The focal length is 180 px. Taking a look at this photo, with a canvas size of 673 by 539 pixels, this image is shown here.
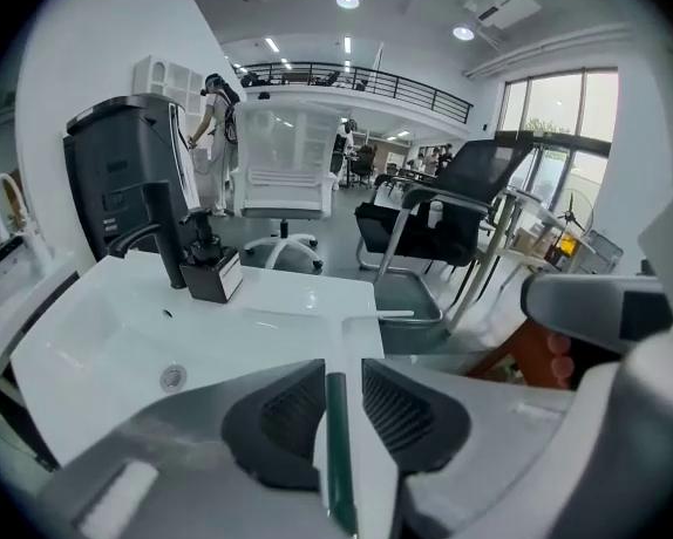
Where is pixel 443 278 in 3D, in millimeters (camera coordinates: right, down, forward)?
(836, 69, 1253)

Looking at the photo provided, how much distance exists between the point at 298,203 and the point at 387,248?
498 mm

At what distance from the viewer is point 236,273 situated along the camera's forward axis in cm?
26.1

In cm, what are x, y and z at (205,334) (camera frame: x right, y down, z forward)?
(-17.5, 8.7, 19.8)

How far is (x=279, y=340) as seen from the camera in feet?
0.698

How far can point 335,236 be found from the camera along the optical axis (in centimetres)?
154.4

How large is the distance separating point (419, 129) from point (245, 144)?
554.3cm

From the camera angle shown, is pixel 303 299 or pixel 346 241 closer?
pixel 303 299

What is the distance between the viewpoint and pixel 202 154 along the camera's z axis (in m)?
1.319

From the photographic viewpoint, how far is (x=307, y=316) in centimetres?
24.6

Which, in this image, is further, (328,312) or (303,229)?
(303,229)

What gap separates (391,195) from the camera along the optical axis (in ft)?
12.102

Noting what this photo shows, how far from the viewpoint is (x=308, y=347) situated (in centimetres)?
21.1

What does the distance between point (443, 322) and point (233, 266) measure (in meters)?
1.033

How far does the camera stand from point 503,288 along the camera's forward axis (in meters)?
1.272

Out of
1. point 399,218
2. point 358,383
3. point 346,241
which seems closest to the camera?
point 358,383

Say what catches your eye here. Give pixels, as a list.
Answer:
- dark green handle [338,447]

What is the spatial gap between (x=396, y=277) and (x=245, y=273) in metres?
1.027
